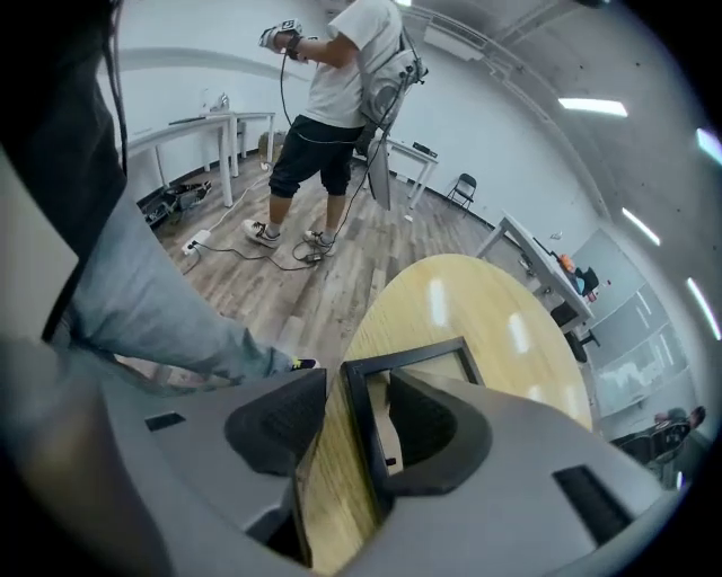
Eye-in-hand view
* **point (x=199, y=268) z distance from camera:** 0.83 meters
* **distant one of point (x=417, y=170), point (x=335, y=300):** point (x=417, y=170)
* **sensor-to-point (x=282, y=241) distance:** 1.18 meters
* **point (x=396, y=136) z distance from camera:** 2.93 meters
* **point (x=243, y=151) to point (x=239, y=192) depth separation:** 0.56 meters
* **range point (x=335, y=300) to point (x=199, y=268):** 0.90 meters
